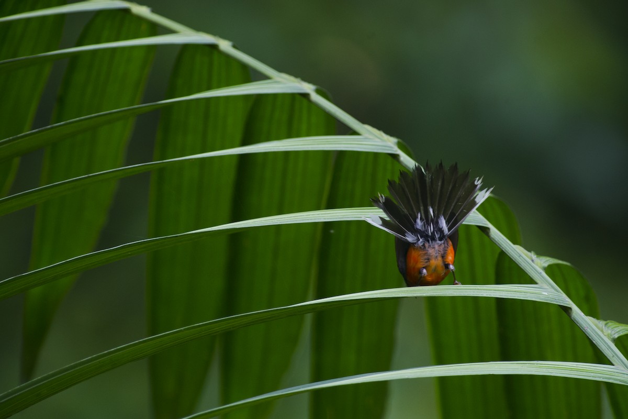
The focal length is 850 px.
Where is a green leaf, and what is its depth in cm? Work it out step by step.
Position in the image: (79, 159)
Edges: (24, 375), (124, 13)
Apparent size = √((124 - 24)² + (375 - 13)²) = 376 px
True size ≈ 29.0 cm
Distance = focal length · true size / apparent size = 850 · 29.0 / 376 = 65.6 cm
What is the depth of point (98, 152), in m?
0.66
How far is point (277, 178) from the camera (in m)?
0.63
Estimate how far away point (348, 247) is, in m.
0.61
